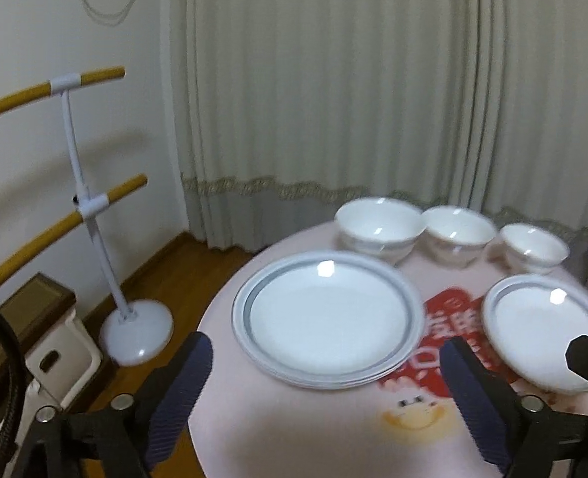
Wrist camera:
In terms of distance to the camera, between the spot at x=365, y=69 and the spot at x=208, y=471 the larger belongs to the spot at x=365, y=69.
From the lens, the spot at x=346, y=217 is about 465 mm away.
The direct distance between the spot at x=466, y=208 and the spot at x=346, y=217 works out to 912 mm.
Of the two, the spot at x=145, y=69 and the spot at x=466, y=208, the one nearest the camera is the spot at x=466, y=208.
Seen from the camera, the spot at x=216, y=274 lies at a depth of 1594 mm.
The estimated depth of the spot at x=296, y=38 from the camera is 1074 mm.
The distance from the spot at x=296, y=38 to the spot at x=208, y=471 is 1330 mm.
